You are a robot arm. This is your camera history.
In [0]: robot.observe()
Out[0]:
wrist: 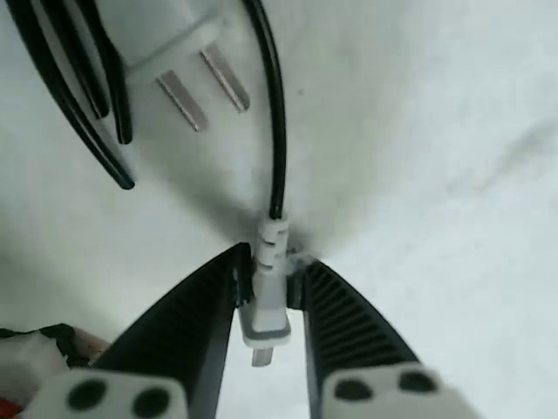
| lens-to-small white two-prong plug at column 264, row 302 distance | 0.118 m |
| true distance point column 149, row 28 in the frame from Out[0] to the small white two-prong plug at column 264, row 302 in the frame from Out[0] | 0.078 m |
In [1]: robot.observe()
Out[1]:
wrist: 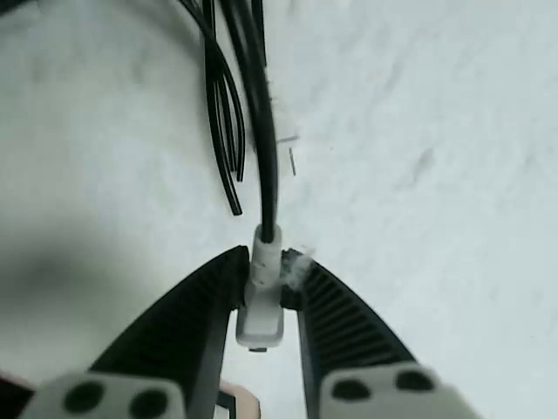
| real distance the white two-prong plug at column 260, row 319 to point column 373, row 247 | 0.119 m |
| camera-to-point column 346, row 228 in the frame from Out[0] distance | 0.113 m |
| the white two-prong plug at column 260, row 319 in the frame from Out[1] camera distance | 0.123 m |
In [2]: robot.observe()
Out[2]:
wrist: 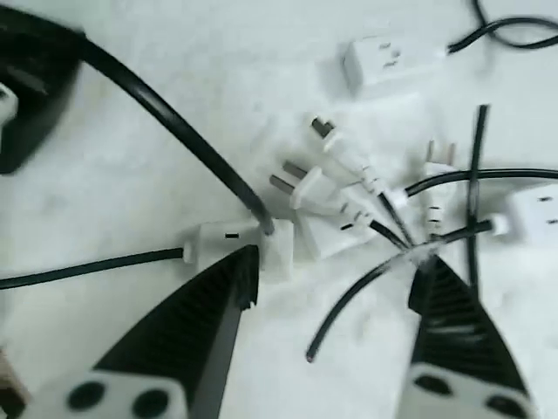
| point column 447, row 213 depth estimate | 0.219 m |
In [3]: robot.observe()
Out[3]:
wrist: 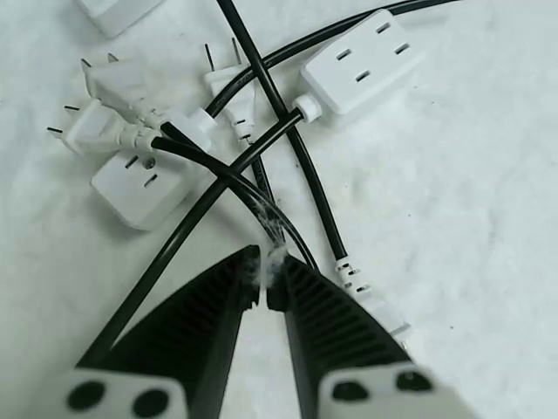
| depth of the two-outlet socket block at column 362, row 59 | 0.163 m |
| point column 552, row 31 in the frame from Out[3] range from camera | 0.183 m |
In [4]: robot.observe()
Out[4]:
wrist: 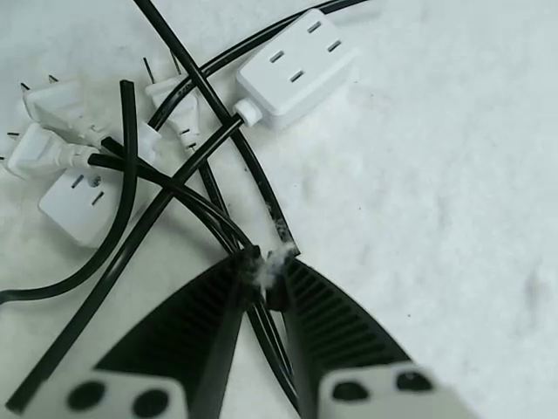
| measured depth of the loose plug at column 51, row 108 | 0.169 m |
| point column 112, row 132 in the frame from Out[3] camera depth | 0.162 m |
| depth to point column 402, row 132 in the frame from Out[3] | 0.181 m |
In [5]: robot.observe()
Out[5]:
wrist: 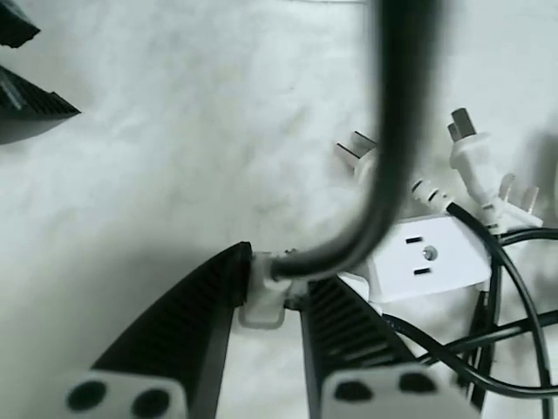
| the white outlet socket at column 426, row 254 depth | 0.152 m |
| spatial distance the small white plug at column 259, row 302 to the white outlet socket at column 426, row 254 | 0.072 m |
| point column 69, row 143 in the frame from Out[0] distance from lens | 0.113 m |
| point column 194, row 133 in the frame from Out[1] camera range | 0.202 m |
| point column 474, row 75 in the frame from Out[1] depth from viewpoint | 0.204 m |
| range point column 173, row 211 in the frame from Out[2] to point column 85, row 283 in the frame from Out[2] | 0.059 m |
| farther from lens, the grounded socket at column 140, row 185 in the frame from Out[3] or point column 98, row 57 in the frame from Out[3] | point column 98, row 57 in the frame from Out[3] |
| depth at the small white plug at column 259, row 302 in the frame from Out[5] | 0.119 m |
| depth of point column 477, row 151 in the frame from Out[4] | 0.177 m |
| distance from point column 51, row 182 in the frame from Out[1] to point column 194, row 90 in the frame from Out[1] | 0.087 m |
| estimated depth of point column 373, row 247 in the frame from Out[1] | 0.225 m |
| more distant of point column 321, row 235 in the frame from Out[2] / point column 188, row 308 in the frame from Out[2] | point column 321, row 235 in the frame from Out[2] |
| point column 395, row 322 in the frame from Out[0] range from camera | 0.131 m |
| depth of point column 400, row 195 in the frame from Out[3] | 0.176 m |
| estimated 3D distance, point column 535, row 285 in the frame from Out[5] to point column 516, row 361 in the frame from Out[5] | 0.034 m |
